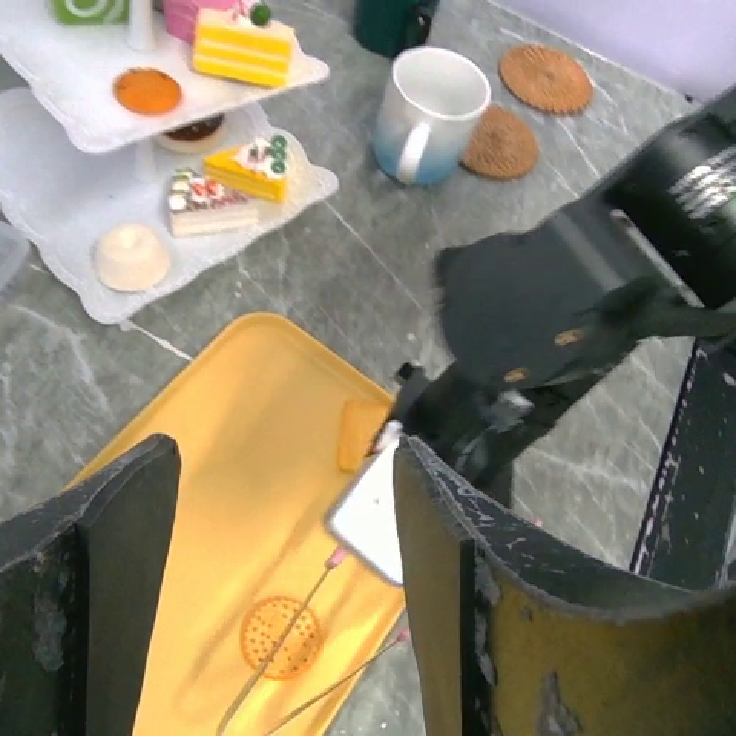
How much left-right adjustment before the fingers are lined up with the yellow tray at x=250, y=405 (millimeters)?

left: 40

how far till the fingertips are even with the yellow tray
Measure in millimeters. Number only.

210

